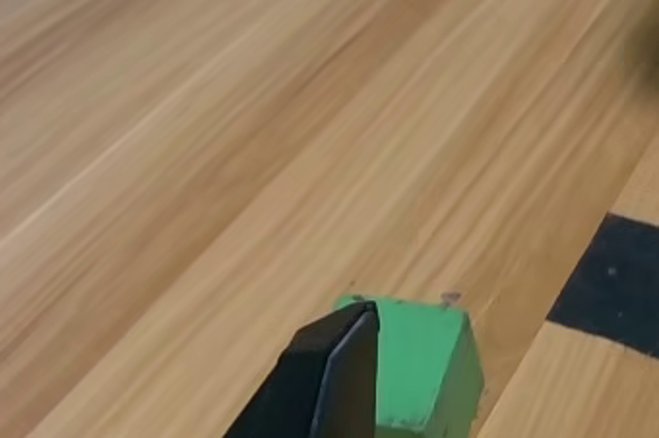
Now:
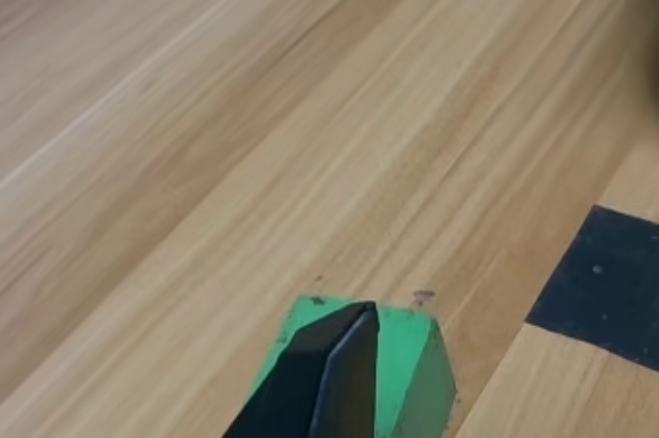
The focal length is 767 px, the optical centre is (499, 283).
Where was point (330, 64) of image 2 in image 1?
[356, 86]
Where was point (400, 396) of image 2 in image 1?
[437, 382]
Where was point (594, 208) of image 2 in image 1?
[607, 215]
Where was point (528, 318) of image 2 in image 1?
[548, 316]
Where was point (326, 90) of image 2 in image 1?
[353, 109]
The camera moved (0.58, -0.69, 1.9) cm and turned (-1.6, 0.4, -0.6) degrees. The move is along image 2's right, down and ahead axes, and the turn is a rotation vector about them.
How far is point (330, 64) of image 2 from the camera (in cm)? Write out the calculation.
Match in image 1: (356, 86)
Lens distortion: small
With the camera's turn undone = (356, 86) rotated by (1.6, -0.4, 0.6) degrees = (352, 61)
Shift in x = 352 - 330 = 22 px
Pixels from centre = 352 - 499 = -147 px
Depth = (focal length * move right - pixels from centre * move ahead) / shift = (767 * 0.58 - (-147) * 1.9) / 22 = (444.86 - (-279.3)) / 22 = 724.16 / 22 = 32.9 cm
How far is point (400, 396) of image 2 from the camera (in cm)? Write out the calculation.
Match in image 1: (437, 382)
Lens distortion: small
With the camera's turn undone = (437, 382) rotated by (1.6, -0.4, 0.6) degrees = (431, 360)
Shift in y = 360 - 396 = -36 px
Pixels from centre = 360 - 283 = 77 px
Depth = (focal length * move down - pixels from centre * move ahead) / shift = (767 * (-0.69) - 77 * 1.9) / (-36) = (-529.23 - 146.3) / (-36) = -675.53 / (-36) = 18.8 cm
